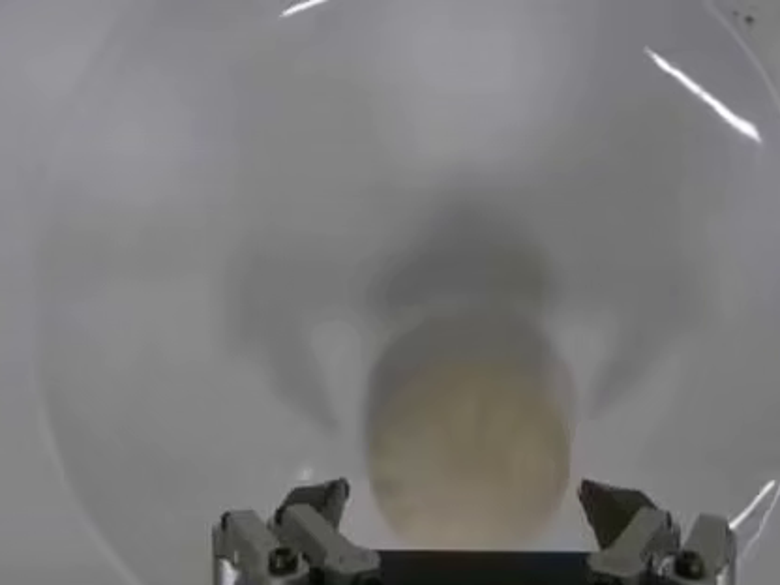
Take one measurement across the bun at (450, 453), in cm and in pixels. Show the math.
Actual span ≈ 8.8 cm
Opposite edges: (368, 453), (569, 453)
Apparent span = 569 − 368 = 201 px
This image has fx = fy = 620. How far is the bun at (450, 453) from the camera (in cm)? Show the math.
Distance from the camera = focal length × actual span / apparent span = 620 × 8.8 / 201 = 27.1 cm
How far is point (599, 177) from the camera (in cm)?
26.3
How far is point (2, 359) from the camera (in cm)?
24.8
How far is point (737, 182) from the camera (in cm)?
26.0
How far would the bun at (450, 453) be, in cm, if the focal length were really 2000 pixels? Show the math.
Distance from the camera = focal length × actual span / apparent span = 2000 × 8.8 / 201 = 87.6 cm
